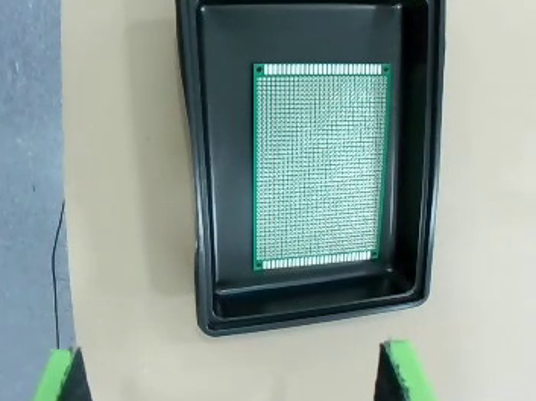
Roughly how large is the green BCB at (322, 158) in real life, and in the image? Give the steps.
Actual size ≈ 11.9 cm
Endpoints: (322, 63), (322, 265)
Size in pixels = 265 - 63 = 202 px
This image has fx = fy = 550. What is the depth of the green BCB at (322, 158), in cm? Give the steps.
Depth = focal length * actual size / size in pixels = 550 * 11.9 / 202 = 32.4 cm
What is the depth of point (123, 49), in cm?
27.3
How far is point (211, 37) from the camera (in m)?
0.27
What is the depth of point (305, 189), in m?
0.31
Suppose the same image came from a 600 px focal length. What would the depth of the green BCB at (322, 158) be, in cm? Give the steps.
Depth = focal length * actual size / size in pixels = 600 * 11.9 / 202 = 35.3 cm
